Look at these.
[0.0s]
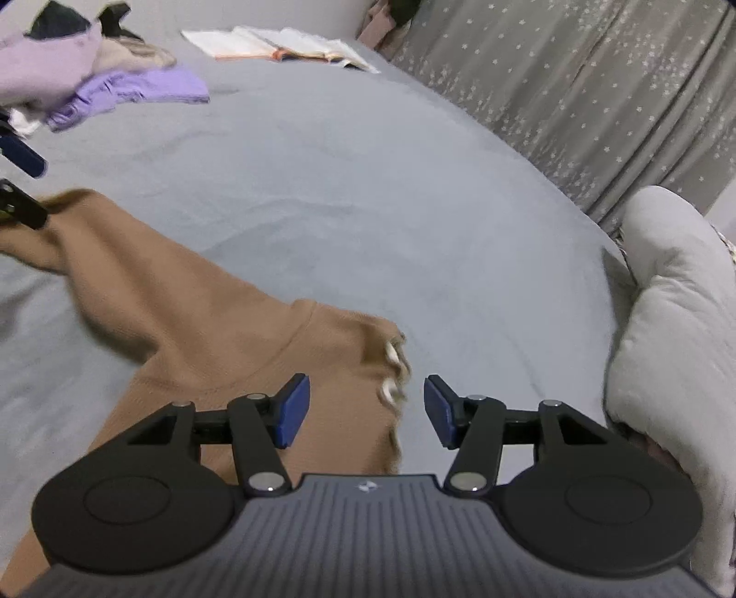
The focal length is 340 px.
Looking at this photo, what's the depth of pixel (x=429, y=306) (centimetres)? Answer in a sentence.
It's 33.7 cm away.
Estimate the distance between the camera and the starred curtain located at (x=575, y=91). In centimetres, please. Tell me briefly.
Around 146.3 cm.
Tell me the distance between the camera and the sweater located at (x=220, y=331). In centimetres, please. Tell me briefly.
Roughly 18.2 cm.
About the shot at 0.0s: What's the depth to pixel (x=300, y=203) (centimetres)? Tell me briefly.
Looks like 35.2 cm.
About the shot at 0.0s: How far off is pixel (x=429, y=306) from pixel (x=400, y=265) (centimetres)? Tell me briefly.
Roughly 5.4 cm.
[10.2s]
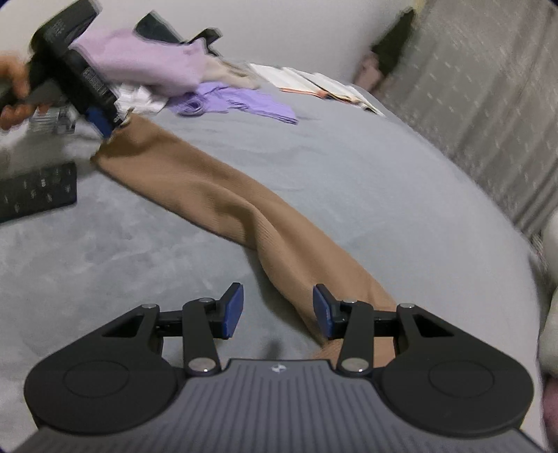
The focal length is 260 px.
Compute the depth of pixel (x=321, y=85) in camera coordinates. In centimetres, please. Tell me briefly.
About 97.1 cm from the camera.
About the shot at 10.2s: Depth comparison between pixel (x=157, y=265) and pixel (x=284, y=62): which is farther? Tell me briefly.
Pixel (x=284, y=62), I'd say.
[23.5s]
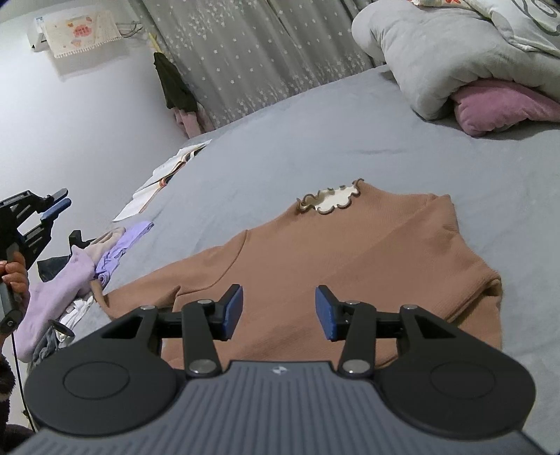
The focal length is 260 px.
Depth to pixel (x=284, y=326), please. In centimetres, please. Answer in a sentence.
That's 23.0 cm.
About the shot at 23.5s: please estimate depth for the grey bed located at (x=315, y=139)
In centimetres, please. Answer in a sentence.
I'd estimate 60.2 cm.
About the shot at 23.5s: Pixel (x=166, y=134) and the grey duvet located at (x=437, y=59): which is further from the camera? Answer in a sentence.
Pixel (x=166, y=134) is farther.
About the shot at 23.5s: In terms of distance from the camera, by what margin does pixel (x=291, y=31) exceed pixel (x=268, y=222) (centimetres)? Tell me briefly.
Estimated 133.0 cm.
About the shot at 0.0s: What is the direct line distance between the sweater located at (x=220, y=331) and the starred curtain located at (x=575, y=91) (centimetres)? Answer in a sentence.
My estimate is 219.9 cm.
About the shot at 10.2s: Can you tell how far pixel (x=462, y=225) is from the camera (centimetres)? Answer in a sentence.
It's 52.1 cm away.
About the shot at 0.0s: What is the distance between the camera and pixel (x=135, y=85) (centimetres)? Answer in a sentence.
I'd estimate 37.3 cm.
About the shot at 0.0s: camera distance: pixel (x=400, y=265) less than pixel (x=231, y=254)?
no
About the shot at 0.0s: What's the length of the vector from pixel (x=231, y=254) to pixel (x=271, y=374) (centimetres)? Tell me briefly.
~13.7 cm
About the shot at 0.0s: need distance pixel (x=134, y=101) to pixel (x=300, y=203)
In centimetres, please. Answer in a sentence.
The distance is about 34.1 cm.
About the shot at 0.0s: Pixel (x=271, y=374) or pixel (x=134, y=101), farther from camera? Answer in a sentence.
That would be pixel (x=134, y=101).
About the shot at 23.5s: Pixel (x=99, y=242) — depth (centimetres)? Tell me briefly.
Somewhere near 73.5 cm.
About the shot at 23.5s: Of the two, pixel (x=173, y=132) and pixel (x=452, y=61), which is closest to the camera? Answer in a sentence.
Pixel (x=452, y=61) is in front.
